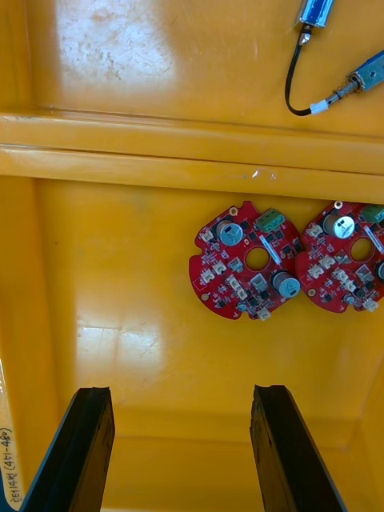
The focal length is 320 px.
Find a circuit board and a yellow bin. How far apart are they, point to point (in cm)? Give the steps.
Circuit board: at (222, 278), depth ≈ 24.3 cm
Yellow bin: at (111, 150), depth ≈ 16.1 cm
Difference across the image ≈ 9.9 cm
Depth difference = 24.3 − 16.1 = 8.2 cm
Total distance = √(difference across the image² + depth difference²) = √(9.9² + 8.2²) = 12.9 cm
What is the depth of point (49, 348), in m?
0.279
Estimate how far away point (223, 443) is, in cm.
32.0
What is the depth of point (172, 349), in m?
0.282
